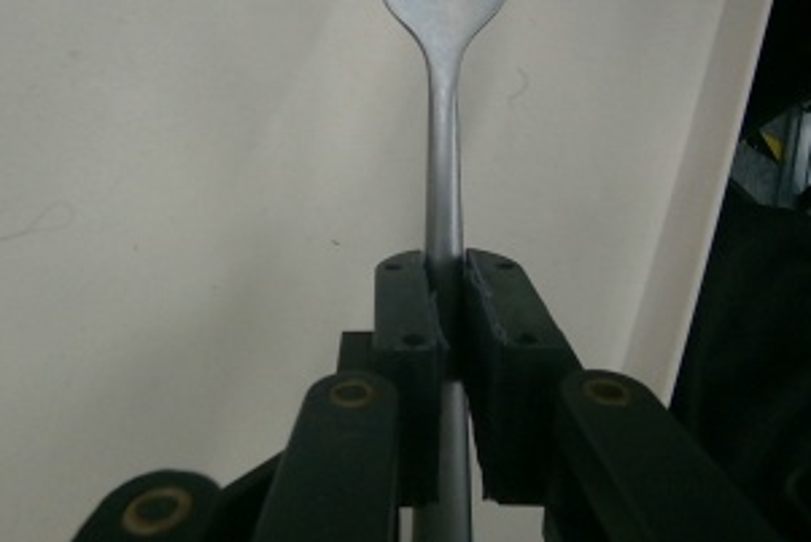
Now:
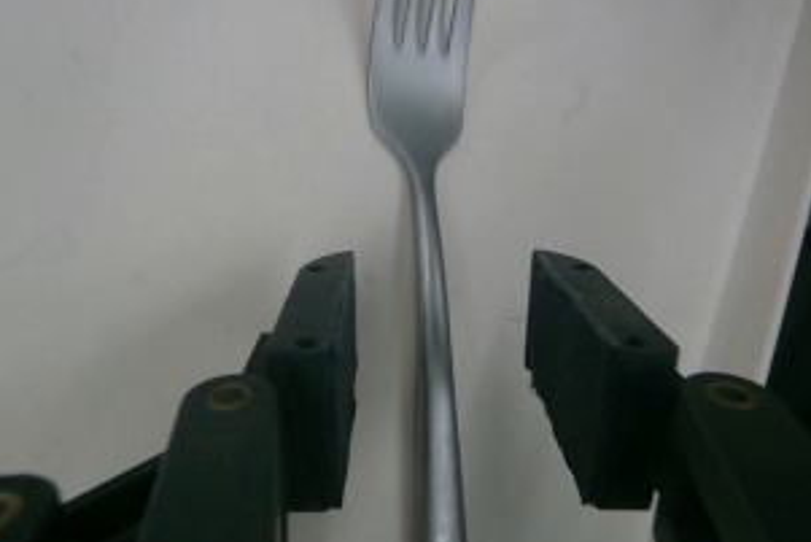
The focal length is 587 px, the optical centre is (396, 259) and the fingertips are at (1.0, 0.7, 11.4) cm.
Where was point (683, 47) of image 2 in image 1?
[617, 38]
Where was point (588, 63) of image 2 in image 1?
[532, 53]
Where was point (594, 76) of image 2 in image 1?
[537, 65]
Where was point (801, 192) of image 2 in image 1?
[716, 181]
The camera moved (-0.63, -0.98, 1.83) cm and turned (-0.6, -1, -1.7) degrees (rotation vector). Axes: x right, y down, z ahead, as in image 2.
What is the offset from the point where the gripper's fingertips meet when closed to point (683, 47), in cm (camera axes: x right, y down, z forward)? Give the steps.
In image 1: (617, 38)
Lens distortion: small
With the camera's turn undone = (617, 38) rotated by (0.6, 1, 1.7) degrees = (636, 36)
Parallax in x = 636 - 683 = -47 px
Pixels from centre = 636 - 396 = 240 px
Depth = (focal length * move right - pixels from centre * move ahead) / parallax = (587 * (-0.63) - 240 * 1.83) / (-47) = (-369.81 - 439.2) / (-47) = -809.01 / (-47) = 17.2 cm
Right of the camera = (x - centre x) * depth / focal length = (683 - 396) * 17.2 / 587 = 8.4 cm
Down from the camera = (y - centre y) * depth / focal length = (47 - 259) * 17.2 / 587 = -6.2 cm
Offset = (right, down, depth) - fingertips = (8.4, -6.2, 17.2) - (1.0, 0.7, 11.4) = (7.4, -6.9, 5.8) cm
Would the fingertips close on that exact spot? no
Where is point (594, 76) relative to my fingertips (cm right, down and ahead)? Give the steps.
In image 1: (537, 65)
Lens distortion: small
With the camera's turn undone = (537, 65) rotated by (0.6, 1, 1.7) degrees = (554, 62)
Parallax in x = 554 - 594 = -40 px
Pixels from centre = 554 - 396 = 158 px
Depth = (focal length * move right - pixels from centre * move ahead) / parallax = (587 * (-0.63) - 158 * 1.83) / (-40) = (-369.81 - 289.14) / (-40) = -658.95 / (-40) = 16.5 cm
Right of the camera = (x - centre x) * depth / focal length = (594 - 396) * 16.5 / 587 = 5.6 cm
Down from the camera = (y - centre y) * depth / focal length = (76 - 259) * 16.5 / 587 = -5.1 cm
Offset = (right, down, depth) - fingertips = (5.6, -5.1, 16.5) - (1.0, 0.7, 11.4) = (4.6, -5.8, 5.1) cm
Would the fingertips close on that exact spot? no
